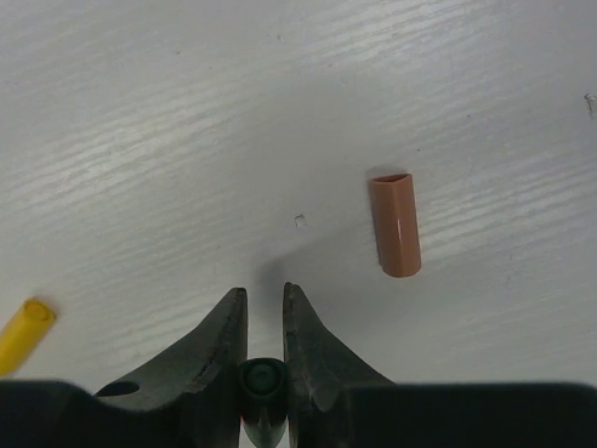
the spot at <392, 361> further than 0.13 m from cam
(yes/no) yes
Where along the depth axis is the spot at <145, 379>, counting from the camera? about 7.8 cm
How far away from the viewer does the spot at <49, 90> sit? about 14.8 cm
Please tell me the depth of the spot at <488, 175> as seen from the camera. about 14.8 cm
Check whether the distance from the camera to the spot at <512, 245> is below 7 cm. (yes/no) no
